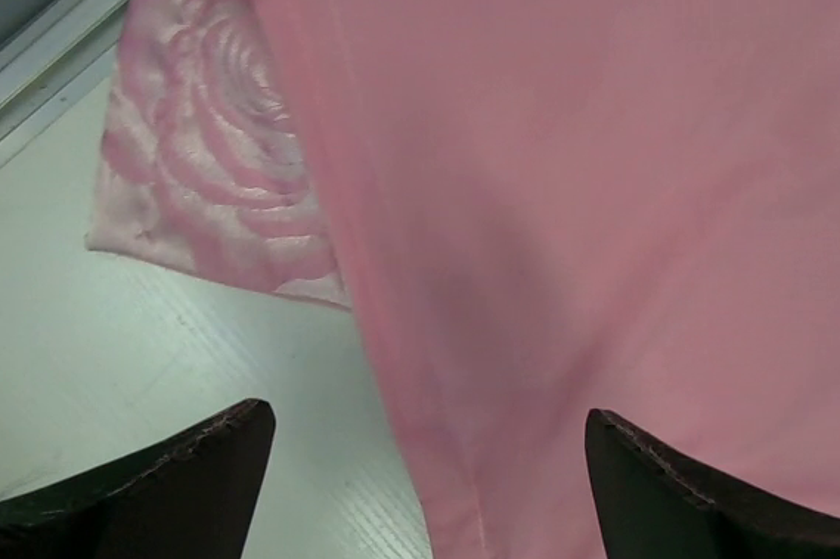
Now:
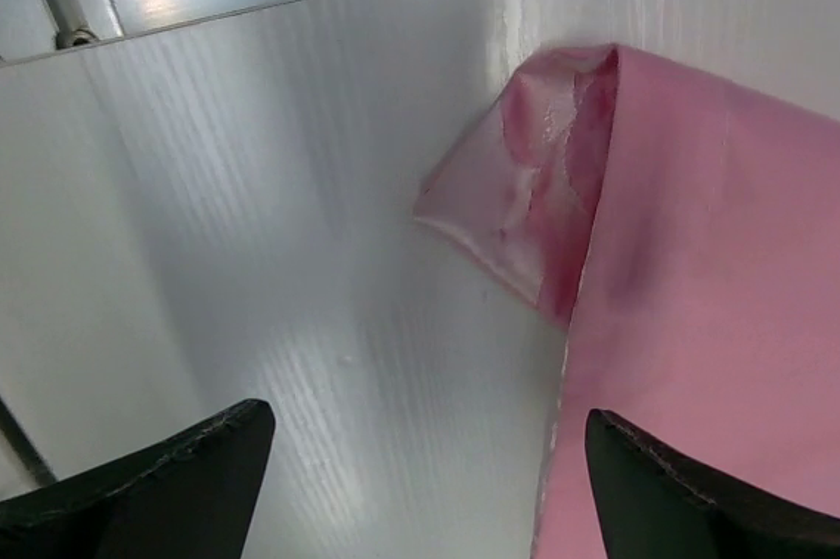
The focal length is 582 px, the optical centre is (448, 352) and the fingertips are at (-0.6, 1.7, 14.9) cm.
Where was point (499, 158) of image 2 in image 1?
[120, 190]
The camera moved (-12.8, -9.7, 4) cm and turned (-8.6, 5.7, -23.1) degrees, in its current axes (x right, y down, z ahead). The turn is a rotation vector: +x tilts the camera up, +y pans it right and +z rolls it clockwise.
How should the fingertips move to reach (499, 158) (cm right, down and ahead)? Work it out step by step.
Same point in image 1: (120, 190)
Lens distortion: small
Corrected for the turn = (120, 190) rotated by (8.6, -5.7, 23.1) degrees = (135, -68)
Parallax in x = 135 - 499 = -364 px
Pixels from centre = 135 - 448 = -313 px
Depth = (focal length * move right - pixels from centre * move ahead) / parallax = (582 * (-12.8) - (-313) * 4) / (-364) = (-7449.6 - (-1252)) / (-364) = -6197.6 / (-364) = 17.0 cm
Right of the camera = (x - centre x) * depth / focal length = (499 - 448) * 17.0 / 582 = 1.5 cm
Down from the camera = (y - centre y) * depth / focal length = (158 - 352) * 17.0 / 582 = -5.7 cm
From the fingertips = (right, down, depth) - fingertips = (1.5, -5.7, 17.0) - (-0.6, 1.7, 14.9) = (2.1, -7.4, 2.1) cm
Would closing now pinch that exact spot? no
